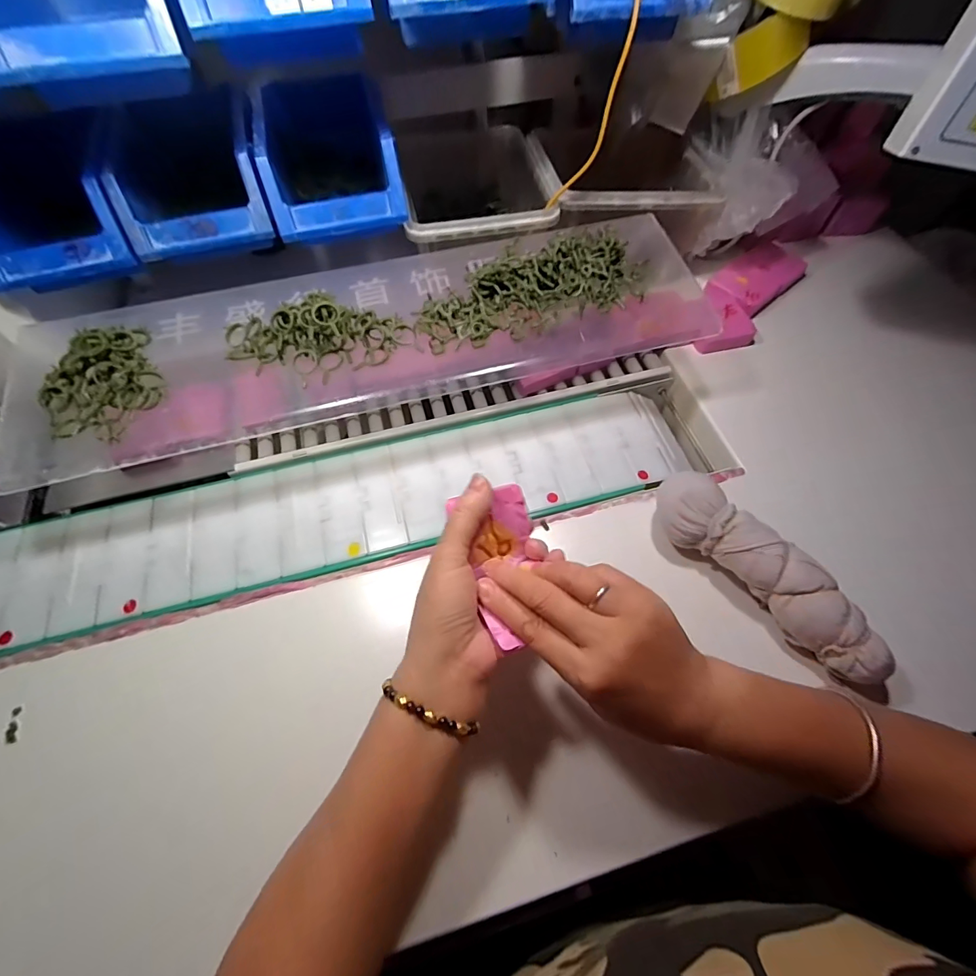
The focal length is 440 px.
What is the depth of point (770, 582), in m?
0.340
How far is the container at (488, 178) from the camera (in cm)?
52.5
